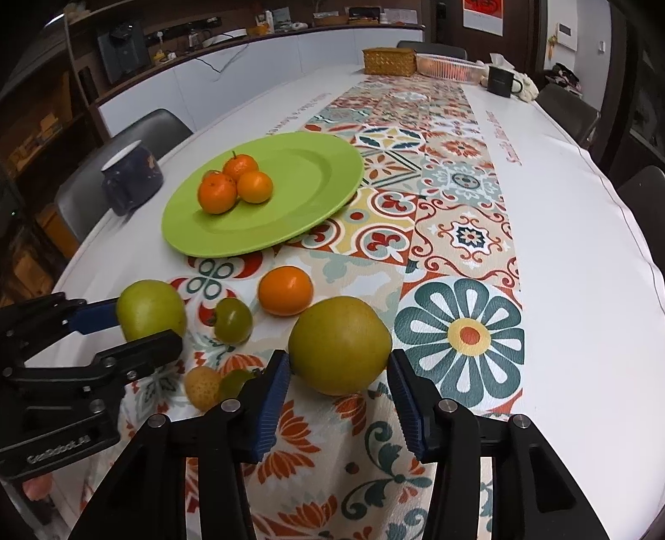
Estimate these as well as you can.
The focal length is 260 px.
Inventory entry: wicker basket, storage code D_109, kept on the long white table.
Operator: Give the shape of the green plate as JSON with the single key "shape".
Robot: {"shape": "round"}
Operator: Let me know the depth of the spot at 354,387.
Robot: About 10.9 centimeters
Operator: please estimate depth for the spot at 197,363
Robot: About 15.4 centimeters
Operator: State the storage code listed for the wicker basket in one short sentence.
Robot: The wicker basket's storage code is D_109.
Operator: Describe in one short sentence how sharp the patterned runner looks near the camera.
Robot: The runner's pattern is fairly clear and easy to make out near the camera.
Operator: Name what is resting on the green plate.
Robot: Three small orange fruits
